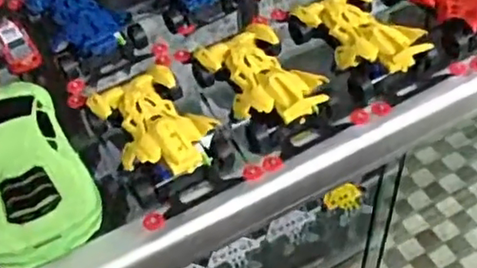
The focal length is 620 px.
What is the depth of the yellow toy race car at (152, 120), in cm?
44.3
